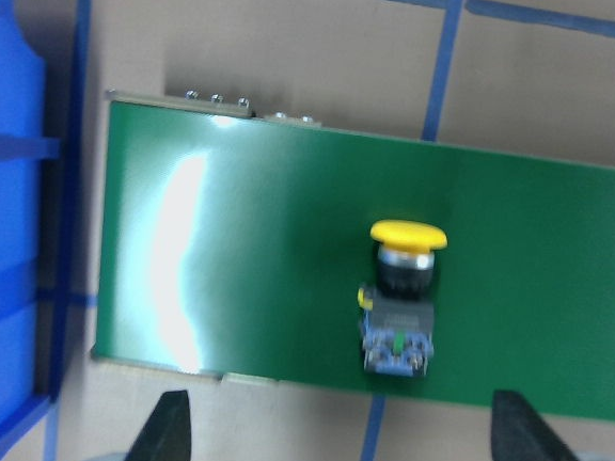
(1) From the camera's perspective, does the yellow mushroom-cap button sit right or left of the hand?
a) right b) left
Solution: a)
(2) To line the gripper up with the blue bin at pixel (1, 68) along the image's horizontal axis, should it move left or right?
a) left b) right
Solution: a)
